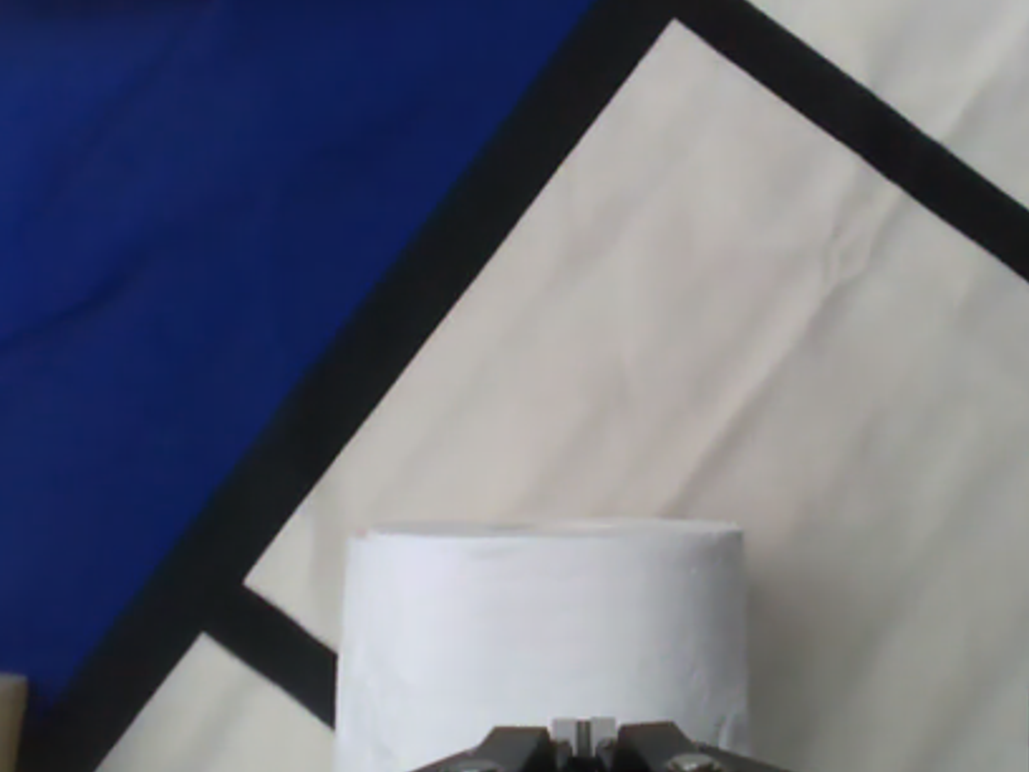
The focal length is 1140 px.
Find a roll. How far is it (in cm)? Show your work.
Position in the image: (515, 624)
Edges: (341, 660), (744, 650)
Size in the image = sqrt((744 - 341)^2 + (660 - 650)^2) = 403 px
Actual size ≈ 10.9 cm
Distance from the camera = focal length * actual size / size in the image = 1140 * 10.9 / 403 = 30.8 cm
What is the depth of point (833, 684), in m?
0.39
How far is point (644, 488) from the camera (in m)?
0.39
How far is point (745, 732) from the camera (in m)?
0.31
